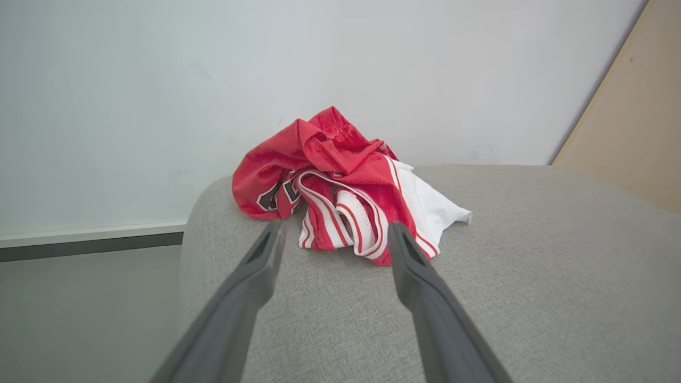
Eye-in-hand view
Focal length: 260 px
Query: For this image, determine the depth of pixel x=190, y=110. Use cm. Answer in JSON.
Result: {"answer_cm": 52.1}
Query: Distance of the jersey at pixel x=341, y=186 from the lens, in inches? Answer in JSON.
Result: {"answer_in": 9.4}
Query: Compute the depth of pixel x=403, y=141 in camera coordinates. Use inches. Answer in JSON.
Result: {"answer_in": 29.6}
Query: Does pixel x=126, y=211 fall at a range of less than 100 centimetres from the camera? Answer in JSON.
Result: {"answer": true}
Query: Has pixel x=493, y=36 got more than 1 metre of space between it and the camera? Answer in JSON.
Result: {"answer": false}
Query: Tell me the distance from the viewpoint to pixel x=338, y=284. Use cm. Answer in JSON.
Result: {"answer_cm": 22.3}
